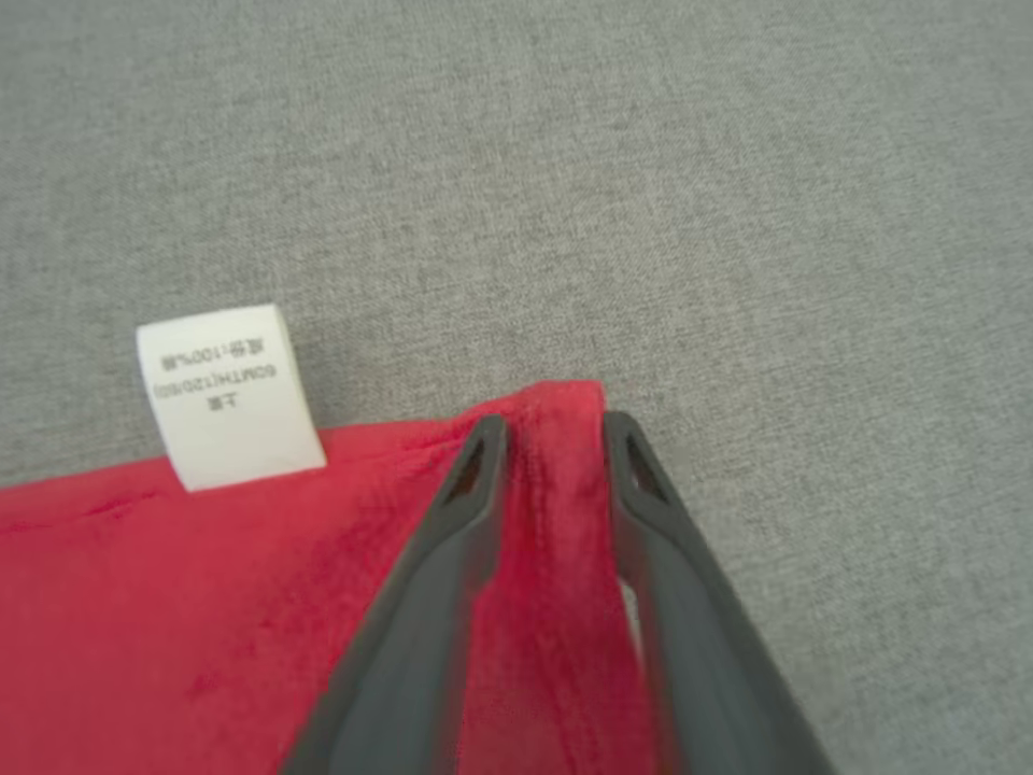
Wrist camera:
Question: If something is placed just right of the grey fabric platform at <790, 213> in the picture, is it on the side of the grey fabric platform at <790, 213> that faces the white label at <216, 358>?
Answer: no

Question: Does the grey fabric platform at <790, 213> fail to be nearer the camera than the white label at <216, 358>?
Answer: yes

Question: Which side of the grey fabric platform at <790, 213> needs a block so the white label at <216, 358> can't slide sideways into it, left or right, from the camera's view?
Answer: left

